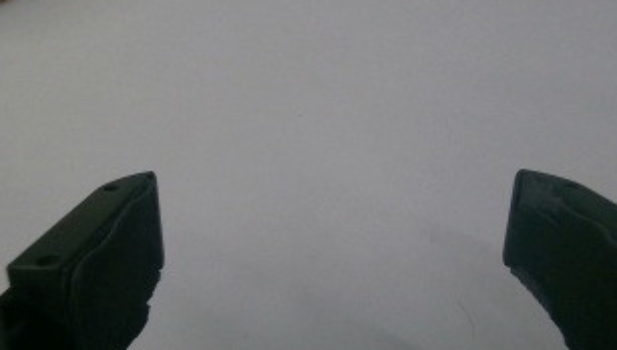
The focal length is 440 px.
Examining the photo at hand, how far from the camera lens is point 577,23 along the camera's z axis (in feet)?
0.783

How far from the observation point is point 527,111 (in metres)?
0.192

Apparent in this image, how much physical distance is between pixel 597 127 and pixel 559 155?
0.026 meters

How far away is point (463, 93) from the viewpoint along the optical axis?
203 millimetres

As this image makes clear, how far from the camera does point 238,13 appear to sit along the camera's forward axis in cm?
27.5

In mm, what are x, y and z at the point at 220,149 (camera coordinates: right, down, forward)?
(-38, -11, 188)

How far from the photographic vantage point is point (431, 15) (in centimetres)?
25.6

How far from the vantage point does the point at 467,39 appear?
0.235 meters

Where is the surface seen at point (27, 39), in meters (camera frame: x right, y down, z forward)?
(-0.181, -0.087, 0.272)

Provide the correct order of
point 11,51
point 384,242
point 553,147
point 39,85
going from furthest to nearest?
point 11,51, point 39,85, point 553,147, point 384,242

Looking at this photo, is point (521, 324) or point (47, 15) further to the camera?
point (47, 15)

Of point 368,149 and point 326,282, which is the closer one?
point 326,282

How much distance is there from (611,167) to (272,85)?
0.148m

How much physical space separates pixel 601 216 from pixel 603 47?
190 mm

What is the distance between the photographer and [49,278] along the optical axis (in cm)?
6.0

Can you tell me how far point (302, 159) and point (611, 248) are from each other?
0.123 meters

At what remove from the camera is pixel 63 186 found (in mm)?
179

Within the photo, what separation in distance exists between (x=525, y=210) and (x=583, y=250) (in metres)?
0.017

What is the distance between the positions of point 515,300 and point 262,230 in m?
0.084

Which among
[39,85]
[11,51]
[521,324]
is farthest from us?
[11,51]

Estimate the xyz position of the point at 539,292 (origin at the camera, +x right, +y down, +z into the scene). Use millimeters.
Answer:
(46, 24, 89)

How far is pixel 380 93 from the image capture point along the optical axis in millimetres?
207

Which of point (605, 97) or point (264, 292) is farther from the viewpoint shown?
point (605, 97)
